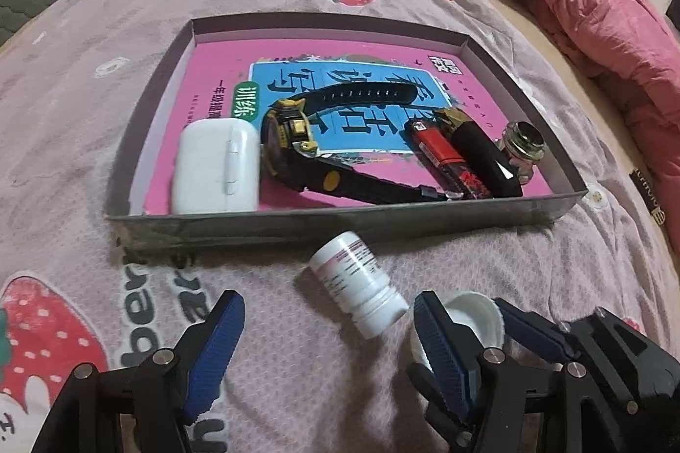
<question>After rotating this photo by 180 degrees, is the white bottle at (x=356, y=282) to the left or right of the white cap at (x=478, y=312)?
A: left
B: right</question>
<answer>B: right</answer>
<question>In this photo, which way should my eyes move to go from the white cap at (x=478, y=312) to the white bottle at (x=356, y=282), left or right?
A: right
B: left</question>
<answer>B: left</answer>
